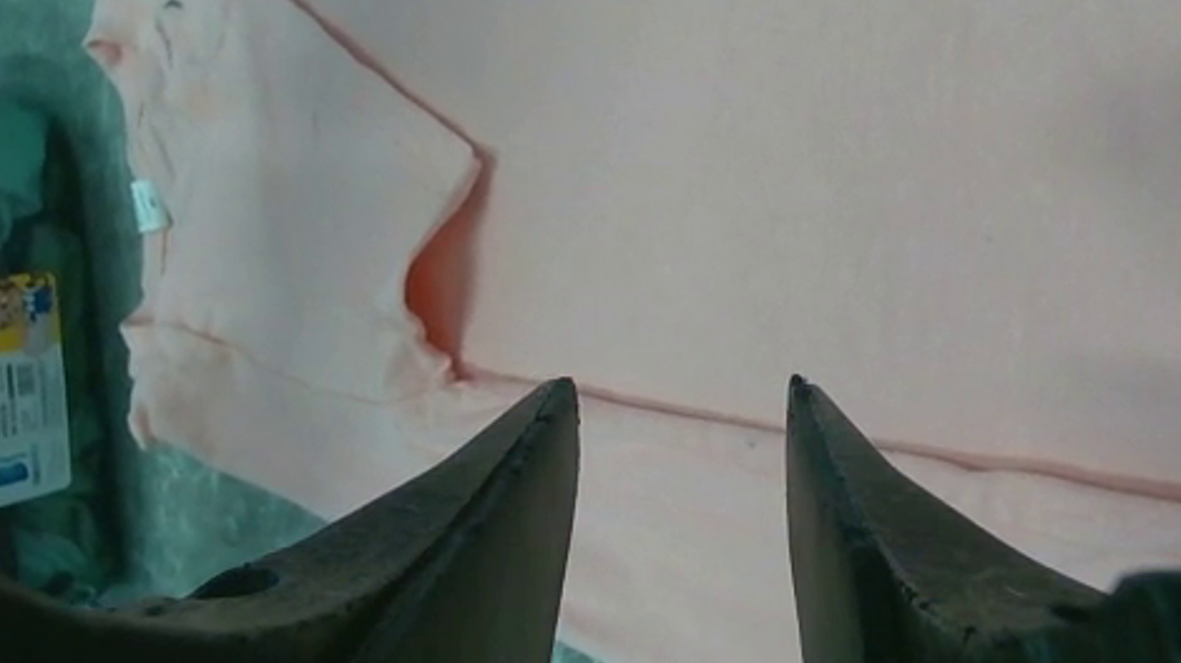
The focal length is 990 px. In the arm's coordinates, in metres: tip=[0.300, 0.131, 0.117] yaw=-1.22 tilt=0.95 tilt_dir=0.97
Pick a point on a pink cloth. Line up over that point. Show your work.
Pink cloth: pixel (998, 61)
Spot straight below the gripper: (983, 309)
Error right in the picture ~ 0.001 m
Error up in the picture ~ 0.056 m
Picture right, in the arm's axes = (cos(yaw), sin(yaw)) = (cos(-1.22), sin(-1.22)) = (0.344, -0.939)
Picture up, in the arm's axes = (-sin(yaw), cos(yaw)) = (0.939, 0.344)
Move = error right * picture right + error up * picture up = 0.001 * (0.344, -0.939) + 0.056 * (0.939, 0.344) = (0.053, 0.018) m
New position = tip + move = (0.300, 0.131) + (0.053, 0.018) = (0.353, 0.149) m
Length of the move = sqrt(0.053**2 + 0.018**2) = 0.056 m
Lined up before the move (within 0.02 m)? 0.056 >= 0.02, so no
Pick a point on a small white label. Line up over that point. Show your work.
Small white label: pixel (149, 204)
Spot straight below the gripper: (983, 309)
Error right in the picture ~ -0.440 m
Error up in the picture ~ 0.006 m
Picture right, in the arm's axes = (cos(yaw), sin(yaw)) = (cos(-1.22), sin(-1.22)) = (0.344, -0.939)
Picture up, in the arm's axes = (-sin(yaw), cos(yaw)) = (0.939, 0.344)
Move = error right * picture right + error up * picture up = -0.440 * (0.344, -0.939) + 0.006 * (0.939, 0.344) = (-0.146, 0.415) m
New position = tip + move = (0.300, 0.131) + (-0.146, 0.415) = (0.154, 0.546) m
Length of the move = sqrt((-0.146)**2 + 0.415**2) = 0.440 m
Lined up before the move (within 0.02 m)? 0.440 >= 0.02, so no
